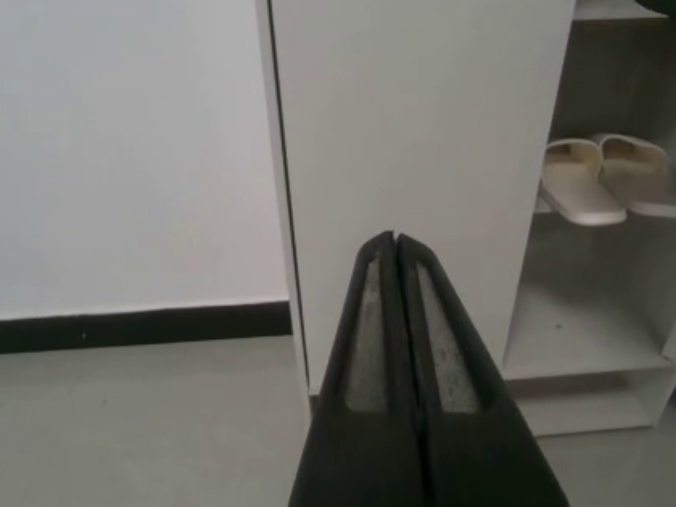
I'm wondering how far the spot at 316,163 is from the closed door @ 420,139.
~8.3 cm

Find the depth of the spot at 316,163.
~41.1 cm

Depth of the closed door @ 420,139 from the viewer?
~41.2 cm

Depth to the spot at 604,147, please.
~57.2 cm

